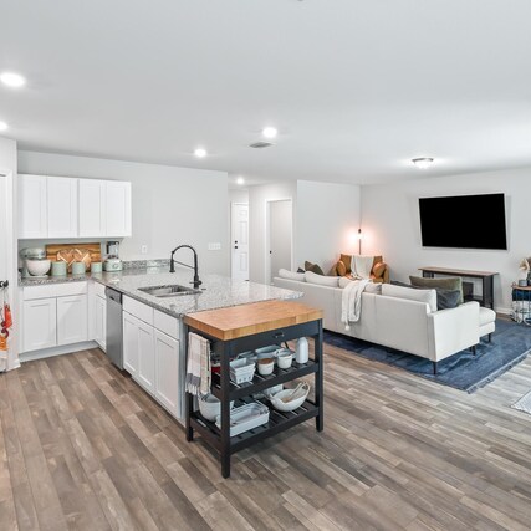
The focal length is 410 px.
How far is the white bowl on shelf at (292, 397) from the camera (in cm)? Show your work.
Edge pixels: (270, 402), (309, 386)
Actual size ~ 29.5 cm
Size in pixels = sqrt((309 - 270)**2 + (402 - 386)**2) = 42 px
Distance from the camera = focal length * actual size / size in pixels = 410 * 29.5 / 42 = 288.0 cm
